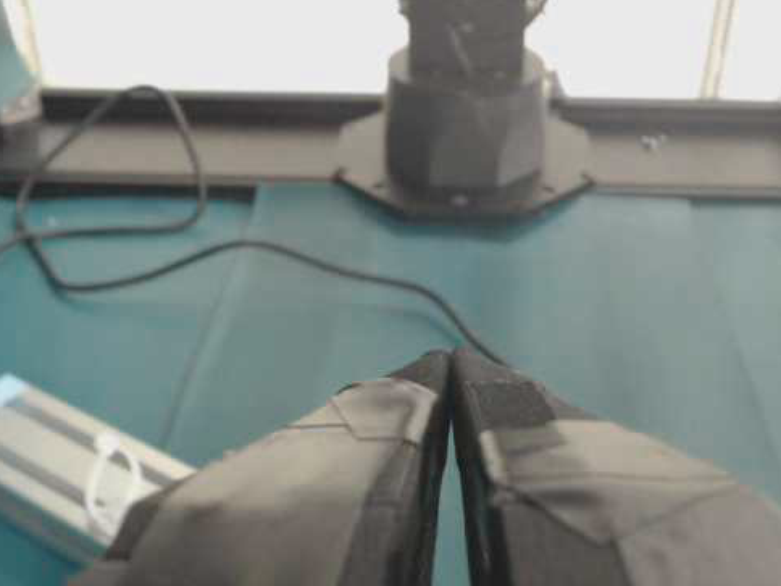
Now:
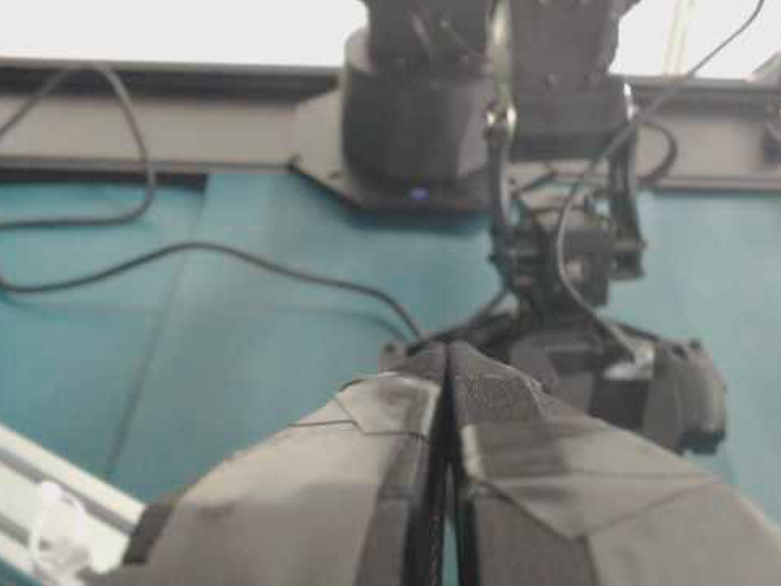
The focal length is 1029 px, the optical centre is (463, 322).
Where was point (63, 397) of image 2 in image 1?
[118, 381]
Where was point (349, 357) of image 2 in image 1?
[394, 346]
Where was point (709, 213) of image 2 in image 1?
[746, 221]
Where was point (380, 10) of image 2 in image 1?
[419, 24]
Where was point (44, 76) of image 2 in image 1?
[94, 104]
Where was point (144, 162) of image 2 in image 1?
[196, 176]
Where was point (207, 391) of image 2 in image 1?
[256, 375]
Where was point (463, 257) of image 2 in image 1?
[508, 259]
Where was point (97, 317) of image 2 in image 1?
[150, 311]
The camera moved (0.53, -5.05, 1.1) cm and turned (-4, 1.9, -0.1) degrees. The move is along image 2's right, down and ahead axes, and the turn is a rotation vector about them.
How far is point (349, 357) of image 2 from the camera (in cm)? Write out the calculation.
Match in image 1: (394, 346)
Lens distortion: small
Without the rotation = (394, 346) rotated by (4, -1.9, 0.1) degrees = (360, 274)
Shift in y = 274 - 357 = -83 px
Pixels from centre = 274 - 322 = -48 px
Depth = (focal length * move down - pixels from centre * move ahead) / shift = (1029 * (-5.05) - (-48) * 1.1) / (-83) = (-5196.45 - (-52.8)) / (-83) = -5143.65 / (-83) = 62.0 cm
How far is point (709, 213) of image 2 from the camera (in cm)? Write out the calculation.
Match in image 1: (746, 221)
Lens distortion: small
Without the rotation = (746, 221) rotated by (4, -1.9, 0.1) degrees = (712, 149)
Shift in y = 149 - 213 = -64 px
Pixels from centre = 149 - 322 = -173 px
Depth = (focal length * move down - pixels from centre * move ahead) / shift = (1029 * (-5.05) - (-173) * 1.1) / (-64) = (-5196.45 - (-190.3)) / (-64) = -5006.15 / (-64) = 78.2 cm
